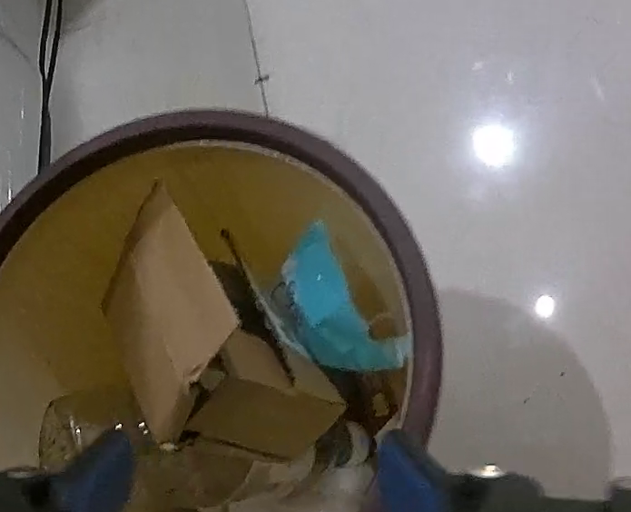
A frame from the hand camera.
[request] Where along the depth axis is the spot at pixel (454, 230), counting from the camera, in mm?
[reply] 581mm.
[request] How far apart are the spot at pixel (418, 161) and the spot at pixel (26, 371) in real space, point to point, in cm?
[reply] 39.2cm.
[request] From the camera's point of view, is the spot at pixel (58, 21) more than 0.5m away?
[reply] Yes.
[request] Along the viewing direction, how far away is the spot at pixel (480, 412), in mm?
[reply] 520mm.
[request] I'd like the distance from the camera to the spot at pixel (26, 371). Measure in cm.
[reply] 36.5cm.
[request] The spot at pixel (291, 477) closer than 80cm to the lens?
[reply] Yes.
